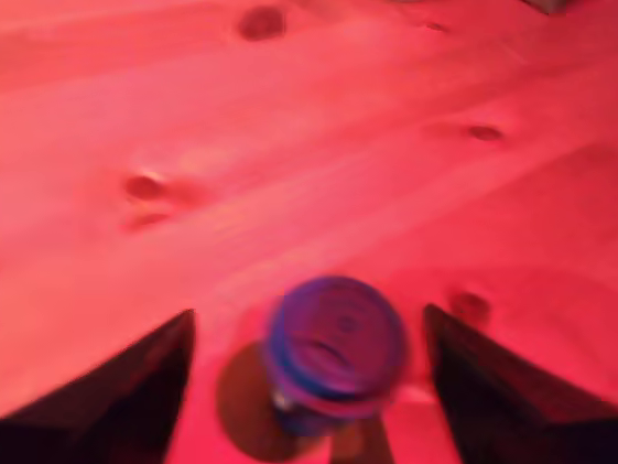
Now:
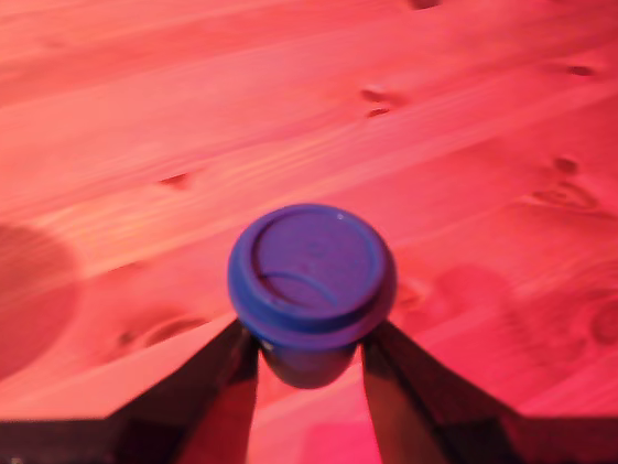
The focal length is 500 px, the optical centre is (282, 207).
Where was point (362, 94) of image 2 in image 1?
[131, 185]
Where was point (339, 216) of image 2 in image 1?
moved
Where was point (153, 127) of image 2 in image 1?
out of view
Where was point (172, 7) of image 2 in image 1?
out of view
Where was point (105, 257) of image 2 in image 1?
out of view
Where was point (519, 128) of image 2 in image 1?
[396, 237]
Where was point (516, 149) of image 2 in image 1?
[391, 278]
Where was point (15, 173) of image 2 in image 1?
out of view
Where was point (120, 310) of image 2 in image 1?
out of view
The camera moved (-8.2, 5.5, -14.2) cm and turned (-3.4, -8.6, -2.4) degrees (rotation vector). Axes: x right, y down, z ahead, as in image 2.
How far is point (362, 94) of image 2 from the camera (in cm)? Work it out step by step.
Same point in image 1: (131, 185)
Lens distortion: small
With the camera's turn undone = (131, 185) rotated by (3.4, 8.6, 2.4) degrees = (211, 152)
Shift in x = 211 − 362 = -151 px
Pixels from centre = 211 − 282 = -71 px
Depth = (focal length × move right − pixels from centre × move ahead) / shift = (500 × (-8.2) − (-71) × (-14.2)) / (-151) = (-4100 − 1008.2) / (-151) = -5108.2 / (-151) = 33.8 cm
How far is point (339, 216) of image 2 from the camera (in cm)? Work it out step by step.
Same point in image 1: it moved, so can't triangulate
Depth by eye ≈ 10.8 cm
